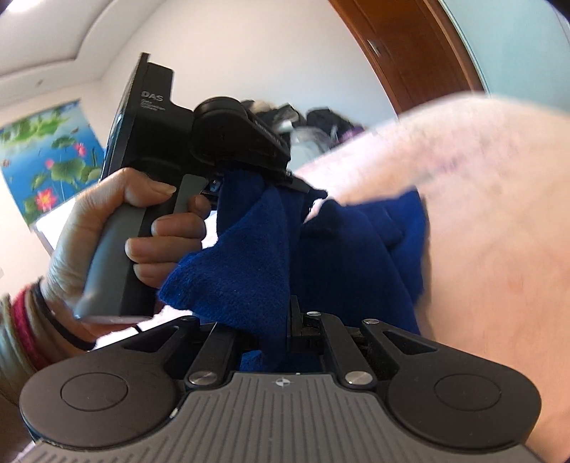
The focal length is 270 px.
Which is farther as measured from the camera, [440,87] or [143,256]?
[440,87]

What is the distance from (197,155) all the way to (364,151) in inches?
16.94

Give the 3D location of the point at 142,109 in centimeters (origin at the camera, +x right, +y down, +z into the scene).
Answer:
(-9.0, -8.4, 14.1)

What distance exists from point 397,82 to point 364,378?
245.0 centimetres

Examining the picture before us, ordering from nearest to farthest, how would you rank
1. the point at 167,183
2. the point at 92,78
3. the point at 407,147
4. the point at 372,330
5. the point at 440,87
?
the point at 372,330
the point at 167,183
the point at 407,147
the point at 440,87
the point at 92,78

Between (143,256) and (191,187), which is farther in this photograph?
(191,187)

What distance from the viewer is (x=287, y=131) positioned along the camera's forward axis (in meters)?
1.965

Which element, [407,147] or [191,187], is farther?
[407,147]

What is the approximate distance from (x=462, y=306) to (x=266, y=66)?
253.8cm

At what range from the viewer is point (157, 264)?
15.1 cm

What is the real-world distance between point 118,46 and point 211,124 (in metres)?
3.484

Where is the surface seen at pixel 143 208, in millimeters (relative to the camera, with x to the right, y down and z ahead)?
(-90, -19, 155)

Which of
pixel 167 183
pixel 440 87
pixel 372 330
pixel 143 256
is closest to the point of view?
pixel 372 330

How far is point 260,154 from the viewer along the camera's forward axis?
0.193m

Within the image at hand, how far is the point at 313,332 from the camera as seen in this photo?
0.090 m

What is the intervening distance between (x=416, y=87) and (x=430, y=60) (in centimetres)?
30.6

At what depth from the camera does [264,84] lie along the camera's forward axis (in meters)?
2.168

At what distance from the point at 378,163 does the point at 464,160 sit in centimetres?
17.1

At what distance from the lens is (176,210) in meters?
0.173

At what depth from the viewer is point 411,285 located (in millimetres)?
162

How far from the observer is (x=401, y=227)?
21.9cm

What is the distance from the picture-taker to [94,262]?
0.438 feet

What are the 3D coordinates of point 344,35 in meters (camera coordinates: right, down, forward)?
(0.543, -1.758, 1.766)
